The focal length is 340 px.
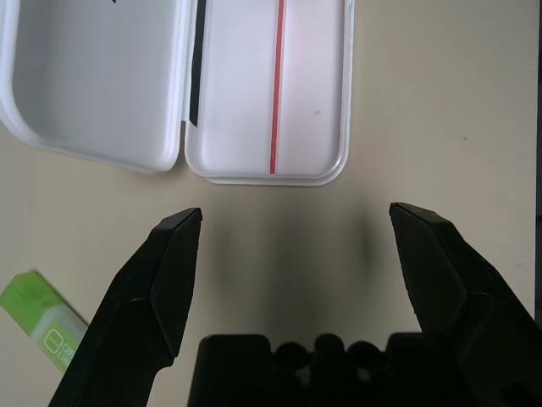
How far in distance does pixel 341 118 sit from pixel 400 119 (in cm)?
2.9

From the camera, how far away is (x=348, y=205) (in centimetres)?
16.8

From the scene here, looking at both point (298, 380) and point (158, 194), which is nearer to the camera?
point (298, 380)

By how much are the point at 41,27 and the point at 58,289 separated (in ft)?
0.494

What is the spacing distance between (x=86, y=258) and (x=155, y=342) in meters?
0.139

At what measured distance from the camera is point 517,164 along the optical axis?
153mm

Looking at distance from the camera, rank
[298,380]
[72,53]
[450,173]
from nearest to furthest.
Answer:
[298,380] → [72,53] → [450,173]

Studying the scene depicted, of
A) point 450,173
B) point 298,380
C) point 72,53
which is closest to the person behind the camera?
point 298,380

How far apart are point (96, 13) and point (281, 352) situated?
14.6cm

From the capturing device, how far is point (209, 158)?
184mm

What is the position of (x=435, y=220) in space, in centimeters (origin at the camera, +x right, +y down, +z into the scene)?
(4.6, 0.4, 9.4)

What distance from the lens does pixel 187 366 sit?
177 millimetres

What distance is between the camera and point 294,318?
168 millimetres

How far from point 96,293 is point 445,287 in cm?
18.6

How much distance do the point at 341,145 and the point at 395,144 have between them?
2.7cm

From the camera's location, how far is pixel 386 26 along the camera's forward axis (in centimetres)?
17.6

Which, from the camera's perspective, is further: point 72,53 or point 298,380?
point 72,53

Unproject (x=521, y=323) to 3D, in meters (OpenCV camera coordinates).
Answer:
(0.048, 0.023, 0.064)

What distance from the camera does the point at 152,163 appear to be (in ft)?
0.534

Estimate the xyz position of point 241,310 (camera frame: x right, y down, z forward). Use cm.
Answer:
(-1.6, 5.5, 17.4)

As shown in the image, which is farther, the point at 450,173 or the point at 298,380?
the point at 450,173

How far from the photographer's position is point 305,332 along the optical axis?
0.543ft

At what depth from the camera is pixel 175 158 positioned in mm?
176
